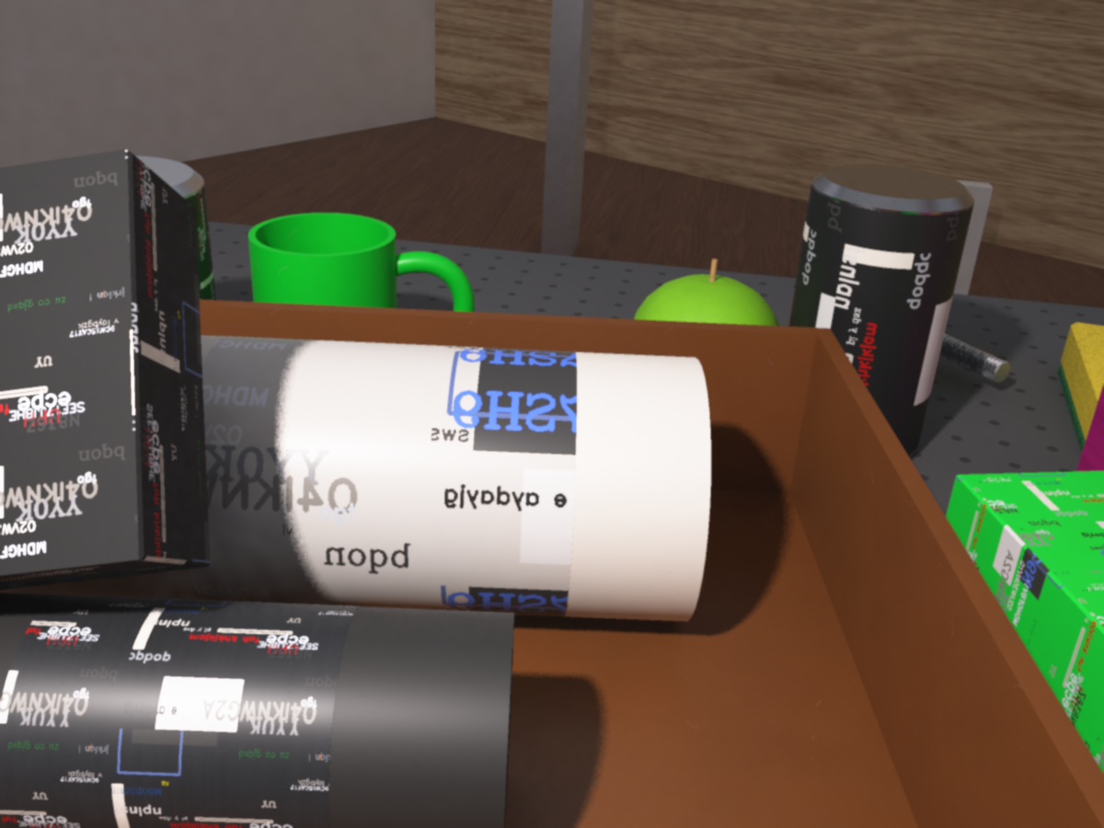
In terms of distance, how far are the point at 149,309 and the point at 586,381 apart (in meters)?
0.132

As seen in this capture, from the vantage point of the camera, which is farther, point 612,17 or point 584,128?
point 612,17

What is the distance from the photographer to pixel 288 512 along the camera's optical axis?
12.29 inches

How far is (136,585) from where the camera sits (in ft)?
1.077

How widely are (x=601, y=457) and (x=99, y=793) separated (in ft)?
0.513

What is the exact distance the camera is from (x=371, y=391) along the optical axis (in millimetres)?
321

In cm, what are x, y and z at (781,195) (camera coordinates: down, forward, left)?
(-70.8, 344.7, -74.4)

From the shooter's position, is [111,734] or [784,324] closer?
[111,734]

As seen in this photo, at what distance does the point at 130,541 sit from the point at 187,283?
0.243ft

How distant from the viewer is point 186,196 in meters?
0.431

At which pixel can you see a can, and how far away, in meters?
(884, 278), 0.430 meters

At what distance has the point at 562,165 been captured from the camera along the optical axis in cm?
260.7

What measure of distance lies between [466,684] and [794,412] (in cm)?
22.5

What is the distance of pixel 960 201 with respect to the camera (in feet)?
1.399

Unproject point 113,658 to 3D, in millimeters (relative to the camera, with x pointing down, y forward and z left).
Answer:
(57, 247, 102)

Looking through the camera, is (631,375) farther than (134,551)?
Yes

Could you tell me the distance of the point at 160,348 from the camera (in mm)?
254

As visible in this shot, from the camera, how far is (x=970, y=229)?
2.417 meters
